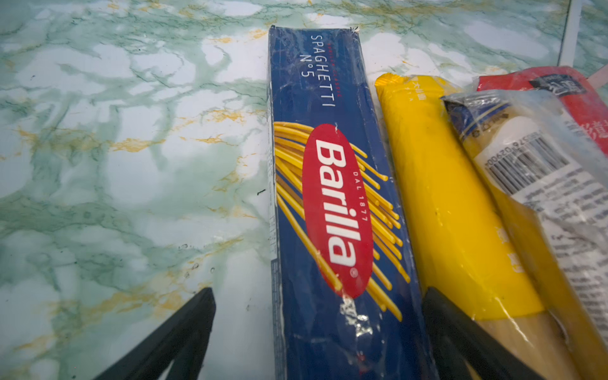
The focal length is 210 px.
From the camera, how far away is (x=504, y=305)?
3.91 inches

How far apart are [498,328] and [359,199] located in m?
0.08

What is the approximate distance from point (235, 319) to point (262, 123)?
12.6 cm

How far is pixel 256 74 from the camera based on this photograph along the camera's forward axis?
188 mm

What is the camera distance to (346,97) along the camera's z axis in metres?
0.14

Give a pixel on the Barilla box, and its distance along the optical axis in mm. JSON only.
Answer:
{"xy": [328, 197], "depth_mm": 107}

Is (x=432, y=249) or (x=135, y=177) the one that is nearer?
(x=432, y=249)

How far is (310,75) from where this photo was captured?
0.461 ft

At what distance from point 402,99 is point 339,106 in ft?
0.16

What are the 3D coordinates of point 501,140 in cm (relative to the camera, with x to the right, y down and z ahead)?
(9.7, -1.8, 11.3)

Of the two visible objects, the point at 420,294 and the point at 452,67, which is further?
the point at 452,67

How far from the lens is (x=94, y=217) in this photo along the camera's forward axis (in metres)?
0.14

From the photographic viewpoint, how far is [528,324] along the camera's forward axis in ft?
0.32

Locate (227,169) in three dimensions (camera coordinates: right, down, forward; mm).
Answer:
(-65, -5, 153)

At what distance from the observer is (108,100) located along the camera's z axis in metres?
0.17

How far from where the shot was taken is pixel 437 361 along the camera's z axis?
83 mm

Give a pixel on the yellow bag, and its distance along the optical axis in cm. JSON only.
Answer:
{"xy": [444, 214], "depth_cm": 11.8}

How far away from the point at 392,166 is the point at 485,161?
5.5 centimetres

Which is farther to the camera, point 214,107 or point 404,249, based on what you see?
point 214,107
